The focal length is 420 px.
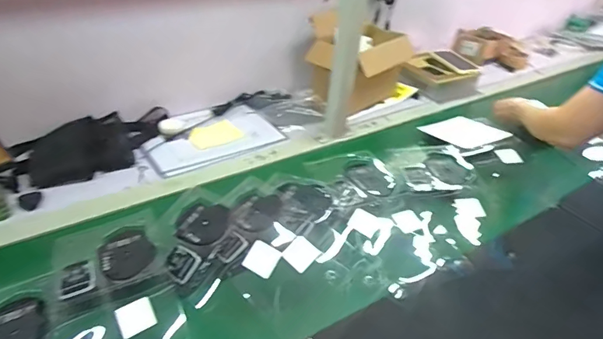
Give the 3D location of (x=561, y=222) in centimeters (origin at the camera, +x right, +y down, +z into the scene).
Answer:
(47.1, 9.5, 77.4)

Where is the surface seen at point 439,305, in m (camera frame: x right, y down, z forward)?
(0.199, 0.196, 0.607)

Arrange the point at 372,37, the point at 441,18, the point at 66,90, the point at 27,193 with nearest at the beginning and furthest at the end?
the point at 27,193 → the point at 66,90 → the point at 372,37 → the point at 441,18

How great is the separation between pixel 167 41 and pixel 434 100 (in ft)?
2.38

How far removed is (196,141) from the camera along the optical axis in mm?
970

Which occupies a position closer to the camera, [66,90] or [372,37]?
[66,90]

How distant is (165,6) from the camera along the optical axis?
3.050ft

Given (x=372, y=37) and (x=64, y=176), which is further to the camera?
(x=372, y=37)

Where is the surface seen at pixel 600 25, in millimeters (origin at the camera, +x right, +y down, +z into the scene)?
(1186, -569, 1729)

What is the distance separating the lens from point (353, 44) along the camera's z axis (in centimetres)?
86.1

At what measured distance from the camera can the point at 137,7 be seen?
91.2cm

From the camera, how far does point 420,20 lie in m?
1.27

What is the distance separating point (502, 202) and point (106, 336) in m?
0.74

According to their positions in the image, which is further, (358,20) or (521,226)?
(358,20)

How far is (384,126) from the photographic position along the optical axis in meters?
1.07

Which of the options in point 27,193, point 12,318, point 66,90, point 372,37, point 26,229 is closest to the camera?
point 12,318

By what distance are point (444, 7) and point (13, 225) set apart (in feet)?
4.16

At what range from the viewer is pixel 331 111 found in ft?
3.11

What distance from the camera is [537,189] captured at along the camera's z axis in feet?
3.01

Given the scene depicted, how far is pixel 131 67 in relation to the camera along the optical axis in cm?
100.0

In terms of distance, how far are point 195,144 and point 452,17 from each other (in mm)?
951

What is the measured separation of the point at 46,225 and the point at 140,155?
0.789ft

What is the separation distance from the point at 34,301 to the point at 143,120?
0.56 metres
